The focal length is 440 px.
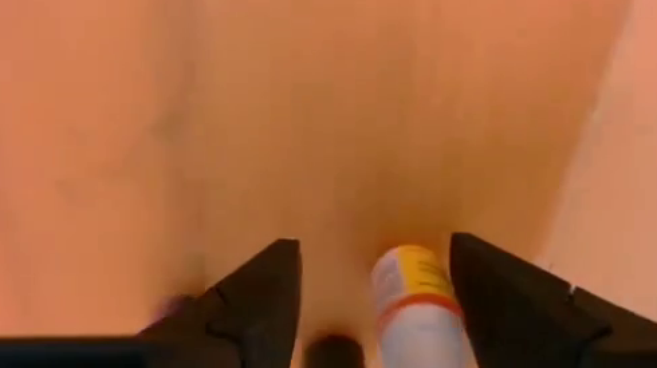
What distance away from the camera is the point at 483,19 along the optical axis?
0.09m

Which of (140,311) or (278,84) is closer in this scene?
(278,84)

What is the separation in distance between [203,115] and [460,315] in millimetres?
68

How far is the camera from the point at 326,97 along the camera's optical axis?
0.310 ft

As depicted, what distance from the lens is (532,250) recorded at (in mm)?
110

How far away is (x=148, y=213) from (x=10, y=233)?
35mm

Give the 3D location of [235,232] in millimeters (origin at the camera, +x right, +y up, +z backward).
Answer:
(-23, -12, -107)

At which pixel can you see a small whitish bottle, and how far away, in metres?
[417,313], 0.079 metres

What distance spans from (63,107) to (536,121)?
10.5 cm

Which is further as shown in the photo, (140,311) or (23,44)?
(140,311)

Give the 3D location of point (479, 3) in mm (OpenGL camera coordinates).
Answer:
(31, 37, -87)

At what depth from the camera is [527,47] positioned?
91 mm

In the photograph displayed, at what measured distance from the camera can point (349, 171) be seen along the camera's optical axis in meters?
0.10

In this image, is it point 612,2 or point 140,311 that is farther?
point 140,311

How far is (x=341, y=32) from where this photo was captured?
3.52 inches

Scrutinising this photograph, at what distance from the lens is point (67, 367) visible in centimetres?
3.6

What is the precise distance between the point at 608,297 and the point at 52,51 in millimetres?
147

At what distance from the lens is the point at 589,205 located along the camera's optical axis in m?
0.10
